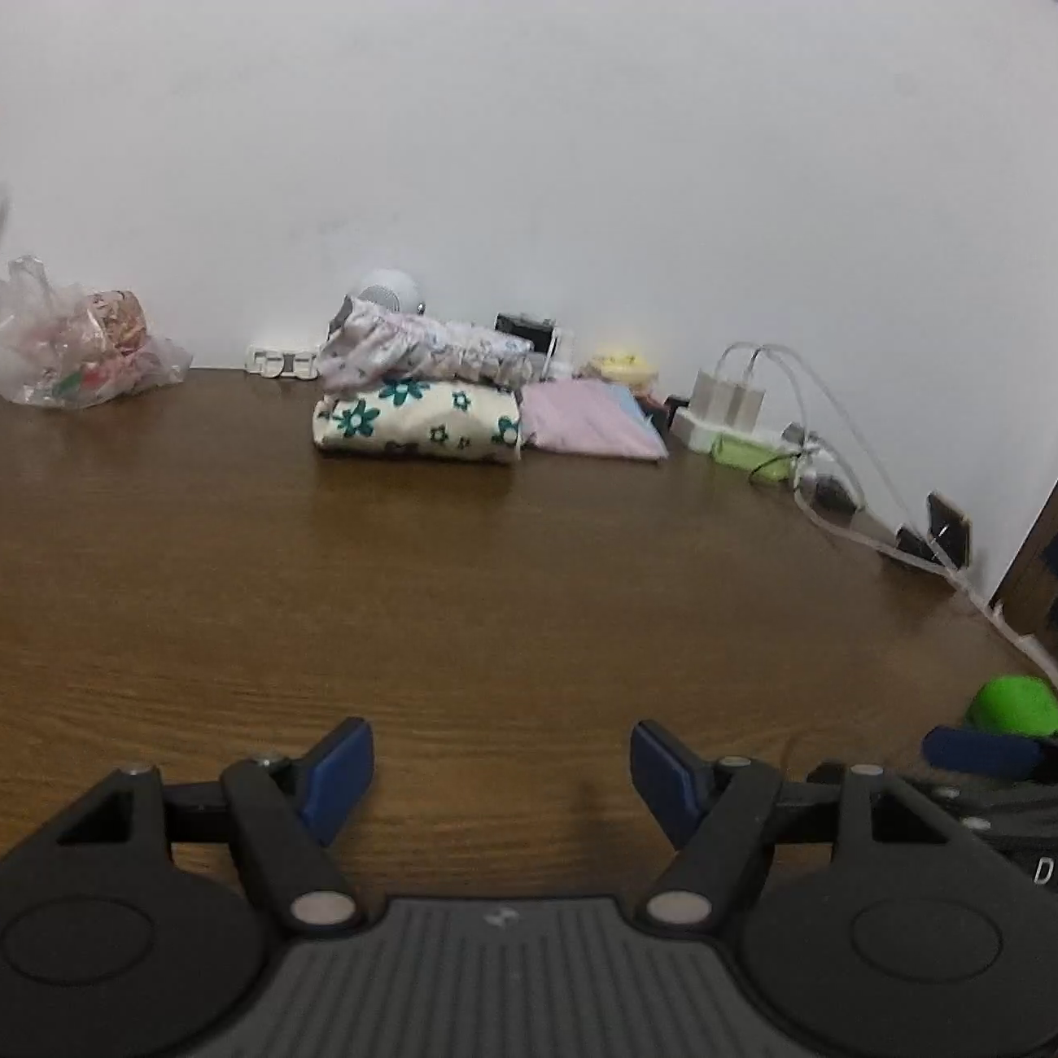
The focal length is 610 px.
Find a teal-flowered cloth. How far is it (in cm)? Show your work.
Position in the image: (443, 420)
Endpoints: (415, 455), (420, 380)
Span in the image = sqrt((420 - 415)^2 + (455 - 380)^2) = 75 px
Actual span: about 5.5 cm
Distance from the camera = focal length * actual span / span in the image = 610 * 5.5 / 75 = 44.7 cm
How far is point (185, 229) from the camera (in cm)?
53.5
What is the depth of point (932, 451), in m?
0.822
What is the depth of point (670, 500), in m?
0.485
